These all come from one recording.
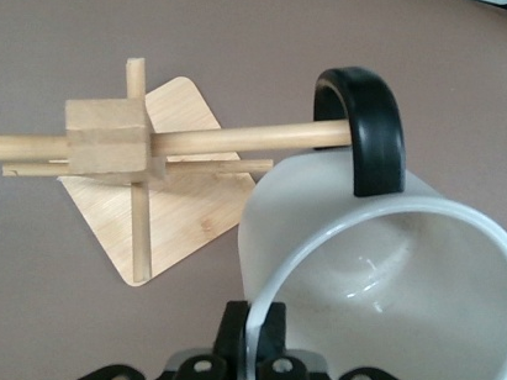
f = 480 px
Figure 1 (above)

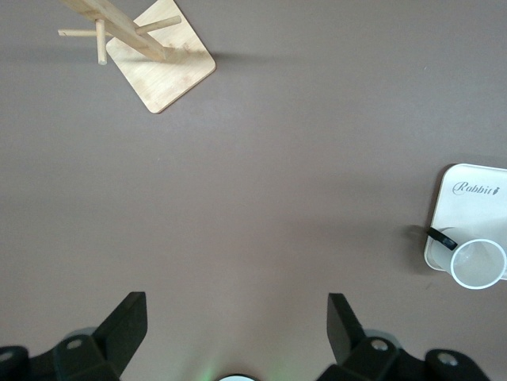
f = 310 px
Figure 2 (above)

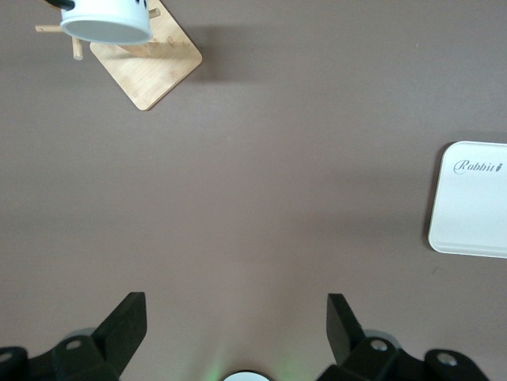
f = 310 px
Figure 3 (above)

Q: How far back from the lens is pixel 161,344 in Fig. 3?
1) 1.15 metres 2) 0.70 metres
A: 2) 0.70 metres
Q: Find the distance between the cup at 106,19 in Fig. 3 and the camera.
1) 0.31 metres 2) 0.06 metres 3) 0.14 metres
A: 1) 0.31 metres
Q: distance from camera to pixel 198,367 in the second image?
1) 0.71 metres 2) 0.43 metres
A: 1) 0.71 metres
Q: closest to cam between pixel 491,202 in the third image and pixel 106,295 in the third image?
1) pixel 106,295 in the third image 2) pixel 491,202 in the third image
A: 2) pixel 491,202 in the third image
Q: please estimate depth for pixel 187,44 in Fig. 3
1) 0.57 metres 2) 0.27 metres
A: 1) 0.57 metres
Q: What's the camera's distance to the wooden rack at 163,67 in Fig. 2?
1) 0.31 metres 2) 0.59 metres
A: 2) 0.59 metres
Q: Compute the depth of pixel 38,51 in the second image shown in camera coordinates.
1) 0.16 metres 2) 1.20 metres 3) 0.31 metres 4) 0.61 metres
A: 4) 0.61 metres
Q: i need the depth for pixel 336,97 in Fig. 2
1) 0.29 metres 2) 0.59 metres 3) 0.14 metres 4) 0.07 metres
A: 2) 0.59 metres
